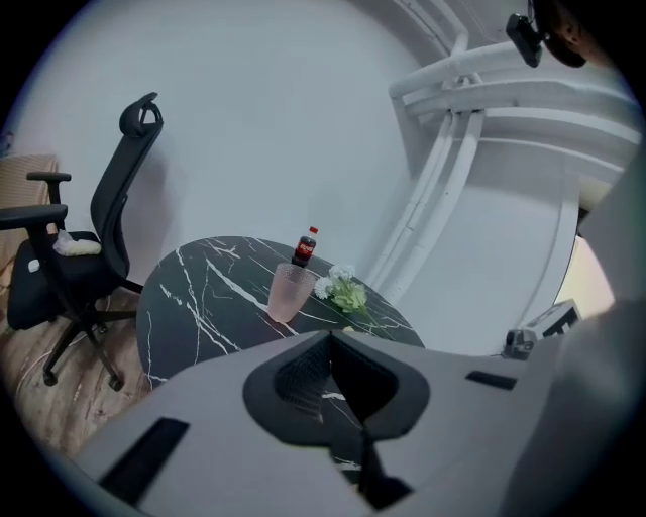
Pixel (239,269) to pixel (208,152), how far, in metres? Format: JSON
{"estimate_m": 0.712}
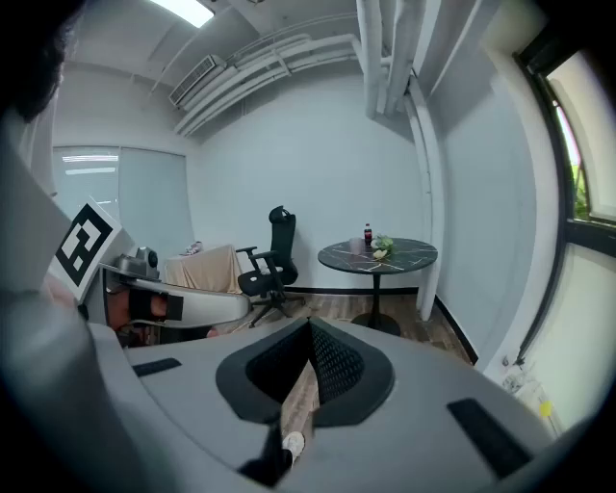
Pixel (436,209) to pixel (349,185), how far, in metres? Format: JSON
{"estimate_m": 0.863}
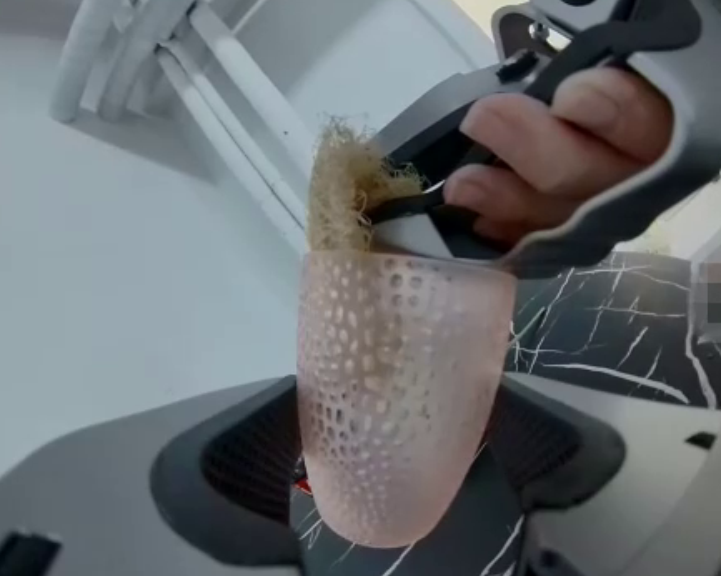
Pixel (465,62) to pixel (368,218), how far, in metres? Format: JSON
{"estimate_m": 0.853}
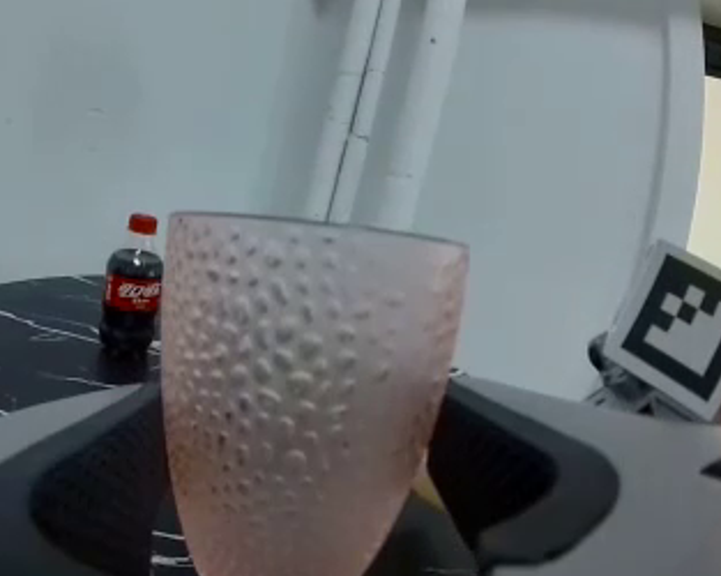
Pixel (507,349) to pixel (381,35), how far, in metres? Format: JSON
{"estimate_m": 0.802}
